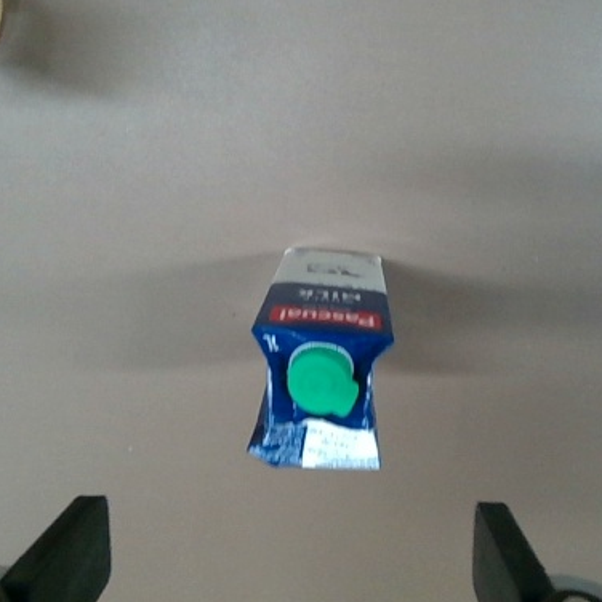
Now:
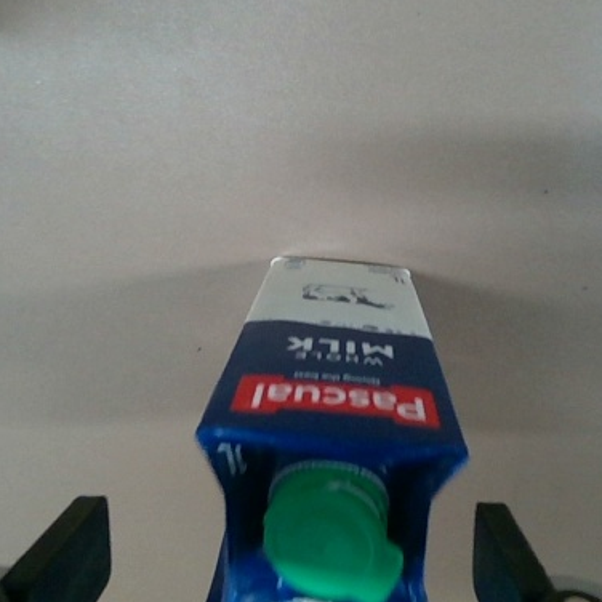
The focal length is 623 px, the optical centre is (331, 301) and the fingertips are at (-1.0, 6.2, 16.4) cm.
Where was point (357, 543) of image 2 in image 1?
[335, 383]
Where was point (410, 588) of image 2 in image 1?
[364, 409]
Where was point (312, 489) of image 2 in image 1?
[312, 357]
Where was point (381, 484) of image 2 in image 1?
[348, 355]
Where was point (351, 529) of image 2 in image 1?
[332, 376]
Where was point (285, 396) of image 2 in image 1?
[298, 315]
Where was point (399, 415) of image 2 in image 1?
[359, 323]
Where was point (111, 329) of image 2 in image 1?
[171, 300]
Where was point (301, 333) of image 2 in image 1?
[306, 288]
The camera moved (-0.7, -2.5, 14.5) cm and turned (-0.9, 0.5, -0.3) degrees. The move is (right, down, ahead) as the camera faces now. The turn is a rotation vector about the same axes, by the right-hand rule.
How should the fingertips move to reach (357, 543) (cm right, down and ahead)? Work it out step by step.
Same point in image 1: (335, 383)
Lens distortion: small
Corrected for the turn = (335, 383) rotated by (0.9, -0.5, 0.3) degrees = (329, 373)
Disparity in y = 373 - 543 = -170 px
Pixels from centre = 373 - 301 = 72 px
Depth = (focal length * move down - pixels from centre * move ahead) / disparity = (623 * (-2.5) - 72 * 14.5) / (-170) = (-1557.5 - 1044) / (-170) = -2601.5 / (-170) = 15.3 cm
Right of the camera = (x - centre x) * depth / focal length = (357 - 331) * 15.3 / 623 = 0.6 cm
Down from the camera = (y - centre y) * depth / focal length = (543 - 301) * 15.3 / 623 = 5.9 cm
From the fingertips = (right, down, depth) - fingertips = (0.6, 5.9, 15.3) - (-1.0, 6.2, 16.4) = (1.6, -0.3, -1.1) cm
Between the fingers? yes
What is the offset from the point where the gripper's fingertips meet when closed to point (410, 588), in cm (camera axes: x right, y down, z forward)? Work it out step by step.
Same point in image 1: (364, 409)
Lens distortion: small
Corrected for the turn = (364, 409) rotated by (0.9, -0.5, 0.3) degrees = (358, 399)
Disparity in y = 399 - 588 = -189 px
Pixels from centre = 399 - 301 = 98 px
Depth = (focal length * move down - pixels from centre * move ahead) / disparity = (623 * (-2.5) - 98 * 14.5) / (-189) = (-1557.5 - 1421) / (-189) = -2978.5 / (-189) = 15.8 cm
Right of the camera = (x - centre x) * depth / focal length = (410 - 331) * 15.8 / 623 = 2.0 cm
Down from the camera = (y - centre y) * depth / focal length = (588 - 301) * 15.8 / 623 = 7.3 cm
From the fingertips = (right, down, depth) - fingertips = (2.0, 7.3, 15.8) - (-1.0, 6.2, 16.4) = (3.0, 1.1, -0.6) cm
Between the fingers? maybe
